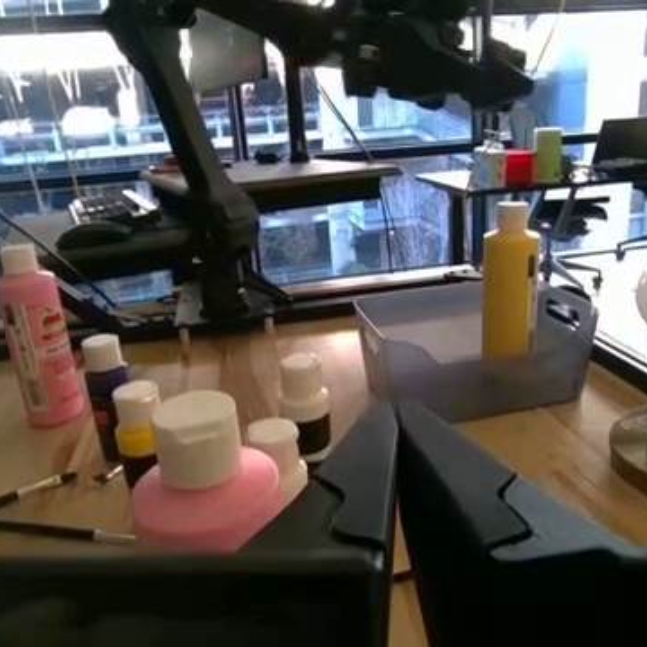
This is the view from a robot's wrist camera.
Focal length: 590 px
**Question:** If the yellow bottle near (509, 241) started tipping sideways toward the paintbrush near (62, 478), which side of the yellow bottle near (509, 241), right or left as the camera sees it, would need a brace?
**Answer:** left

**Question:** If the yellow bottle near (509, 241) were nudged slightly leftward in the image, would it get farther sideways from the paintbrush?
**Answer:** no

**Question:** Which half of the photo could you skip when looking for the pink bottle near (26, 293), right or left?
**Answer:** right

